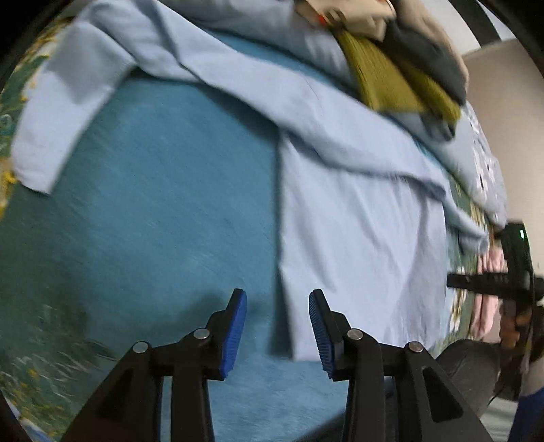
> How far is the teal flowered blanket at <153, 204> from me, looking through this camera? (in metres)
0.139 metres
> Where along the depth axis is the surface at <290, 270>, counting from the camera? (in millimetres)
170 millimetres
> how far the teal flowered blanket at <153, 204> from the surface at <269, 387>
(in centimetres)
19.8 centimetres
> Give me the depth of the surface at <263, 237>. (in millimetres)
171 millimetres
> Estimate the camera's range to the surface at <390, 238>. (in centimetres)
22.4 centimetres
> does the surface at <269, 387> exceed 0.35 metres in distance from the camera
Nope
